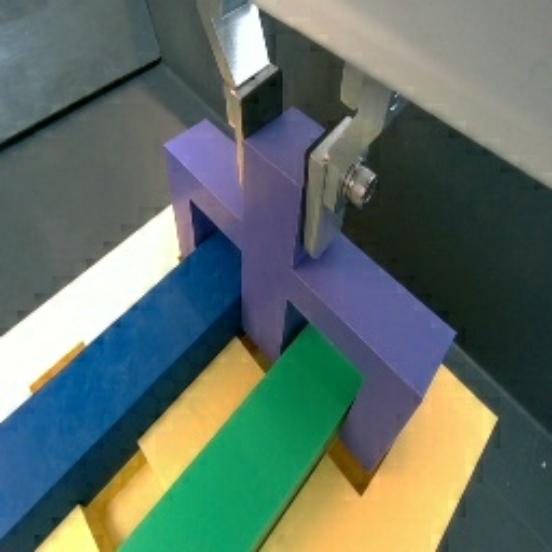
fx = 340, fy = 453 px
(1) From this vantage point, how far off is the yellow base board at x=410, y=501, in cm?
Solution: Around 16.9 cm.
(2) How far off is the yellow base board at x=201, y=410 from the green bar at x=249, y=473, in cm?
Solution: Around 4.9 cm.
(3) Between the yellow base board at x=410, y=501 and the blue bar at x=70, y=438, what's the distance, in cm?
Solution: Around 16.6 cm.
